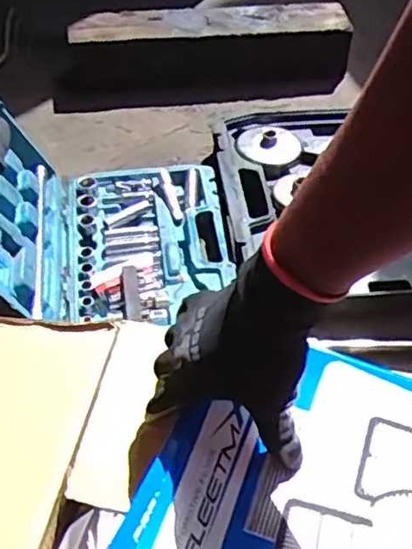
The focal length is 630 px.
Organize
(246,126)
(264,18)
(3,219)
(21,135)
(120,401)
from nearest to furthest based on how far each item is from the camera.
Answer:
(120,401)
(3,219)
(21,135)
(246,126)
(264,18)

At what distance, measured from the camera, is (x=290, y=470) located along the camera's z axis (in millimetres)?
441

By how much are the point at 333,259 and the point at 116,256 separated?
459 millimetres

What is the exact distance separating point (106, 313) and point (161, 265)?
91 mm

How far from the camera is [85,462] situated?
48.6cm

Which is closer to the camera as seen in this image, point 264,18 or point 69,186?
point 69,186

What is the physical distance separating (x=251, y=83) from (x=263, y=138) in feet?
0.661

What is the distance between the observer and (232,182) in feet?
2.721

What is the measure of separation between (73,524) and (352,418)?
0.740 feet

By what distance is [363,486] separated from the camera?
0.437 meters

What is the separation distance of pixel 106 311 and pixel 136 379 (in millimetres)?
187

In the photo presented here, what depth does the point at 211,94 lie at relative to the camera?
3.436 feet

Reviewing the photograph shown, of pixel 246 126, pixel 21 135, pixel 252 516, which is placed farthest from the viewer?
pixel 246 126

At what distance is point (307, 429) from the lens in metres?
0.459

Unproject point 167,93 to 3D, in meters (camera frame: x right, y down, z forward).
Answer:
(-0.060, -0.285, 1.023)

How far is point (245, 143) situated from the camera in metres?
0.893

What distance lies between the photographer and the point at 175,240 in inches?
31.01

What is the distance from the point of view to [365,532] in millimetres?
418

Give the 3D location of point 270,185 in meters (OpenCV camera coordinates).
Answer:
(0.086, -0.118, 0.849)

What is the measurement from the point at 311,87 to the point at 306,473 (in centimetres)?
79.7

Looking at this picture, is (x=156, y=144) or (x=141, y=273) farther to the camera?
(x=156, y=144)

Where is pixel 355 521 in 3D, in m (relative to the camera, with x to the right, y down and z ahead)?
(0.104, 0.172, 0.422)

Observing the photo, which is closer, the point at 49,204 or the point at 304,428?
the point at 304,428
